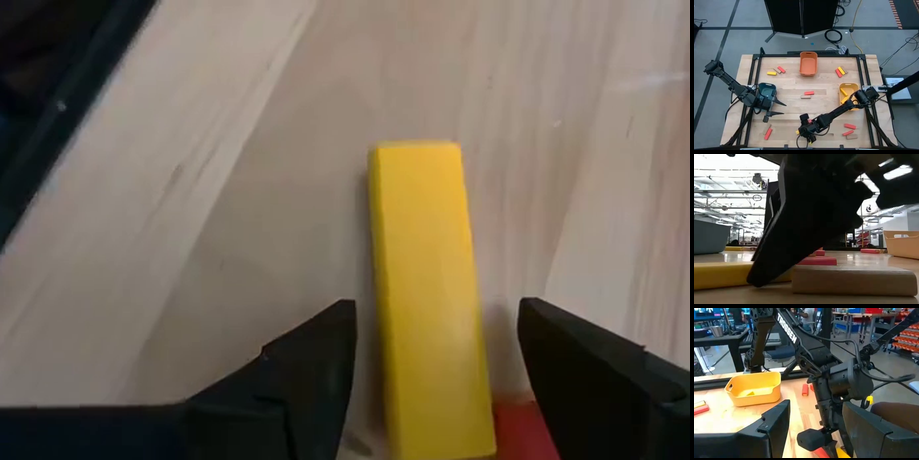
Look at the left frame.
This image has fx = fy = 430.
Lateral offset direction of the red block @ (527, 437) relative to the TCP: left or right?
Right

How far away is the yellow block @ (428, 304) from the hand's fingertips?
1.1 centimetres

